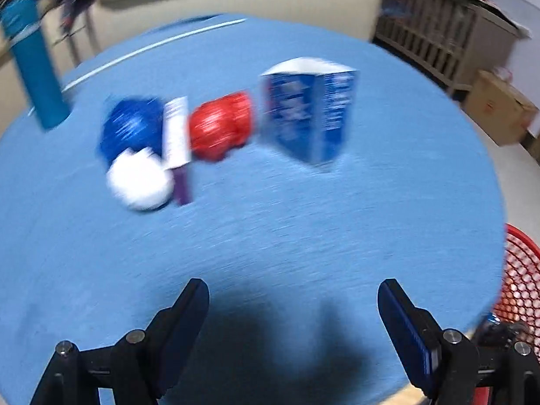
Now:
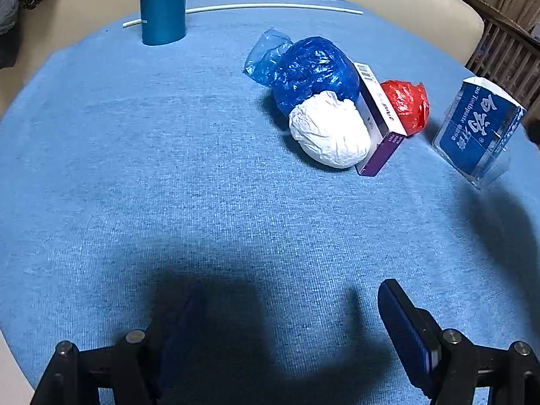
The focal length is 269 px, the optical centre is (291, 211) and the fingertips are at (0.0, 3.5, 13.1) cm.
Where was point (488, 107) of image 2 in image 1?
[301, 88]
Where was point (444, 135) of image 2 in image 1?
[267, 133]
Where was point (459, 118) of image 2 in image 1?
[270, 112]
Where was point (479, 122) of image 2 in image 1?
[294, 107]
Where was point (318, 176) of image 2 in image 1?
[141, 219]
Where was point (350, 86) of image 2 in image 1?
[143, 137]
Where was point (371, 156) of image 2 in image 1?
[173, 190]
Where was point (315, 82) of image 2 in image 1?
[119, 144]
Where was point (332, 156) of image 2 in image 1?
[140, 202]
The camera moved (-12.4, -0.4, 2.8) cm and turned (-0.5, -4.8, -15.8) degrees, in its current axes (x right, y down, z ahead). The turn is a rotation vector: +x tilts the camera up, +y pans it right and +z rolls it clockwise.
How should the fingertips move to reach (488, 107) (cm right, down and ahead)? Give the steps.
Match in image 1: (301, 88)
Lens distortion: too large to triangulate
Depth by eye ≈ 17.3 cm
Right of the camera ≈ 17.0 cm
Down from the camera ≈ -9.0 cm
Offset = (right, down, depth) - fingertips = (17.0, -9.0, 17.3) - (0.0, 3.5, 13.1) = (17.0, -12.5, 4.2) cm
Between the fingers? no
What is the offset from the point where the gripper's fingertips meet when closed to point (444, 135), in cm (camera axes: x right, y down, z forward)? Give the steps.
Match in image 1: (267, 133)
Lens distortion: too large to triangulate
Depth by eye ≈ 22.1 cm
Right of the camera ≈ 14.7 cm
Down from the camera ≈ -7.3 cm
Offset = (right, down, depth) - fingertips = (14.7, -7.3, 22.1) - (0.0, 3.5, 13.1) = (14.7, -10.8, 9.0) cm
Between the fingers? no
